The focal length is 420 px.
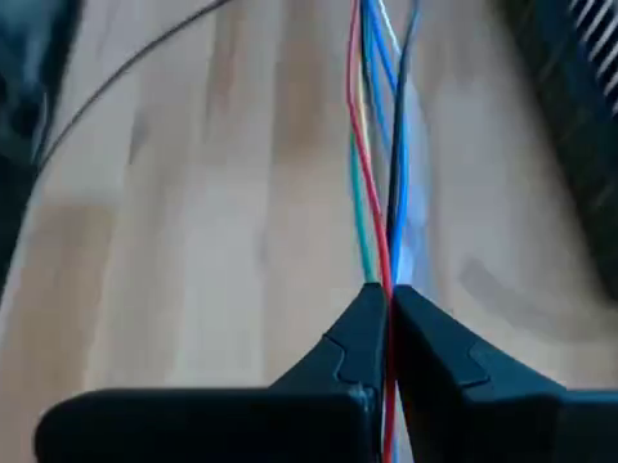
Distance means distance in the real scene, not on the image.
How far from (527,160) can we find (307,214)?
13.7 cm

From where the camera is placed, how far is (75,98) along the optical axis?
0.29 m

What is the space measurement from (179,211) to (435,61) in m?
0.19

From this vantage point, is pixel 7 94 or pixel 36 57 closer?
pixel 7 94

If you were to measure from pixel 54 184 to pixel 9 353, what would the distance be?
9.9 cm

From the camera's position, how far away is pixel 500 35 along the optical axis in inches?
11.04

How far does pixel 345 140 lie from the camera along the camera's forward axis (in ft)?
0.85

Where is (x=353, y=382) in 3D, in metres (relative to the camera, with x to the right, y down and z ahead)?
(0.006, 0.021, 0.059)

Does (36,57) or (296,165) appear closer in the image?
(296,165)

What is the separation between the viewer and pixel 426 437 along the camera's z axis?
0.07 meters

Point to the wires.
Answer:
(368, 154)

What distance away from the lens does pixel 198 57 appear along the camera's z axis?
297 millimetres

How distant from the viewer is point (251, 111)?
0.899ft

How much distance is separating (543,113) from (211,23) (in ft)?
0.78

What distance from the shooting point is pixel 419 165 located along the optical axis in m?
0.25

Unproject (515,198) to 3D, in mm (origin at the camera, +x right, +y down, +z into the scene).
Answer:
(120, -19, 231)

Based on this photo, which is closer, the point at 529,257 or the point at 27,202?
the point at 529,257

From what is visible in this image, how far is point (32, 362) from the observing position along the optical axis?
0.22 meters
